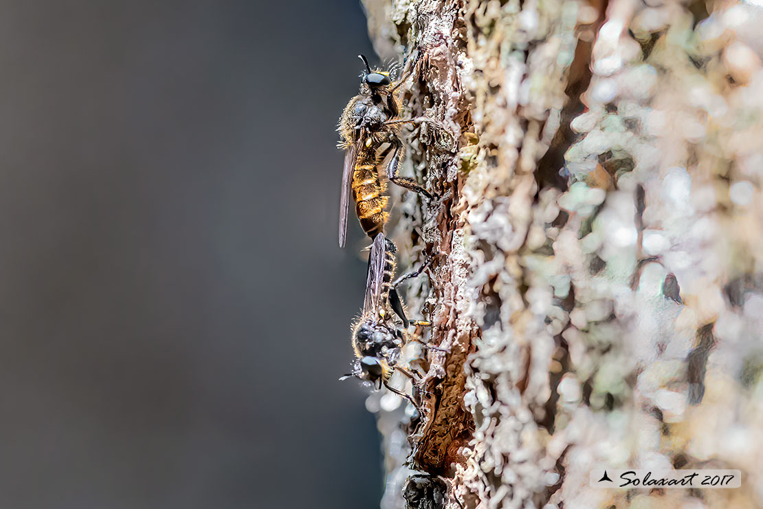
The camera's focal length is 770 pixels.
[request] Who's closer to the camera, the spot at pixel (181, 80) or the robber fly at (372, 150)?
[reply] robber fly at (372, 150)
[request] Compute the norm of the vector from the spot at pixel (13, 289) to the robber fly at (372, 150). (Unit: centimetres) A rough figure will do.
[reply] 5
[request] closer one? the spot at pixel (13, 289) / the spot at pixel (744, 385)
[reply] spot at pixel (744, 385)
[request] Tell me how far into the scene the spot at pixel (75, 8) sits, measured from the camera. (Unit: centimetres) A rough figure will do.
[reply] 10
